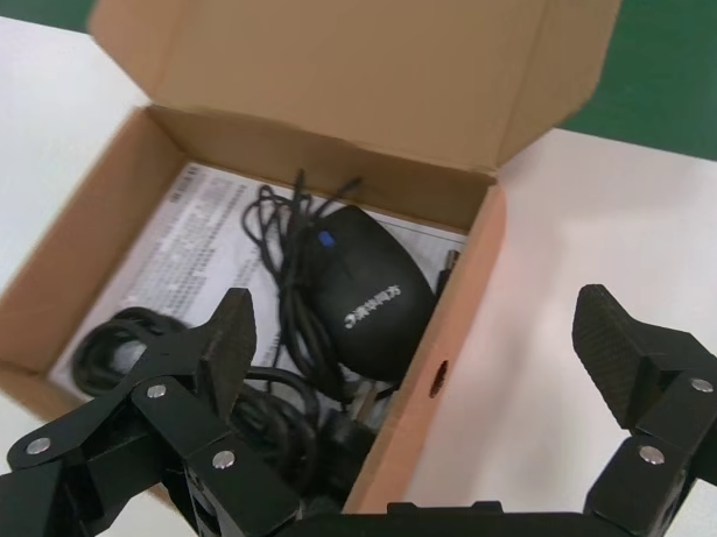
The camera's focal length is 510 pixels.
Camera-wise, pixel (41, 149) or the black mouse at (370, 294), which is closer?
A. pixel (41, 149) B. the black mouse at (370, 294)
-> B
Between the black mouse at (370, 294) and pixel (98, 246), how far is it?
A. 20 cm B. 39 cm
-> A
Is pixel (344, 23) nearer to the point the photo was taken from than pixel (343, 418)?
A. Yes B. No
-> B
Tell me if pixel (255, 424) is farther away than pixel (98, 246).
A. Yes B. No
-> B
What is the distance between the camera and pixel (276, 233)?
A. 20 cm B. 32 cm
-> B
